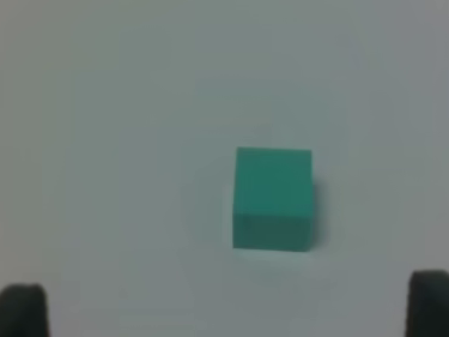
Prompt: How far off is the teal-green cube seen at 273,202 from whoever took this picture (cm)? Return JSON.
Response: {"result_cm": 36.8}

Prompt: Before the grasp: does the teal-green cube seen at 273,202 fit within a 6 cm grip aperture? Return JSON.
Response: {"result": true}

